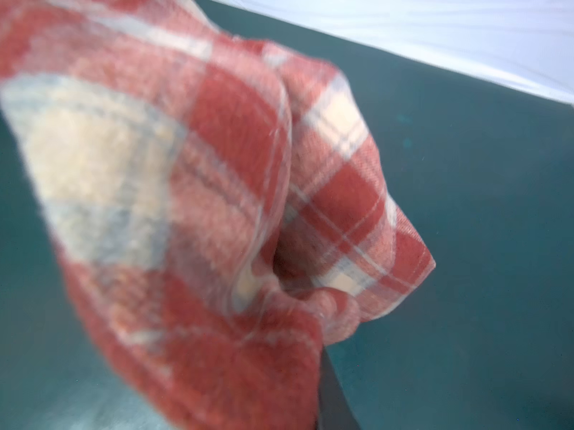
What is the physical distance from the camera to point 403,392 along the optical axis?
9.72 inches

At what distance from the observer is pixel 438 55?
0.404m

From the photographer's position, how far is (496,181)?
1.125 feet

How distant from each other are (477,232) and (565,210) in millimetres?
158

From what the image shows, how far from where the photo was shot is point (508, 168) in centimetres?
35.3

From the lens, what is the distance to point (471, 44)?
1.234 ft

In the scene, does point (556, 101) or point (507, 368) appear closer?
point (507, 368)

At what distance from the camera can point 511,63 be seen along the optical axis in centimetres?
37.9

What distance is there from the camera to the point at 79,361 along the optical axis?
0.231m

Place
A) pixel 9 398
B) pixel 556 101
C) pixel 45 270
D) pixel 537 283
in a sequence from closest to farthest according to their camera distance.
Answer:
pixel 9 398
pixel 45 270
pixel 537 283
pixel 556 101

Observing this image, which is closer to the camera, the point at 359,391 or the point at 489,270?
the point at 359,391

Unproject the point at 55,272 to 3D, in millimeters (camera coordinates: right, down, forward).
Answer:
(-235, 54, 253)

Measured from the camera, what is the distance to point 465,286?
0.288 metres

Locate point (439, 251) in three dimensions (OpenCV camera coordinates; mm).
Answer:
(191, 42, 299)

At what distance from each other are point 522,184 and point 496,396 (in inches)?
10.74

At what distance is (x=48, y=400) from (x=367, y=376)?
0.954ft

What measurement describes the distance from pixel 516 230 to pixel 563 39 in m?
0.276
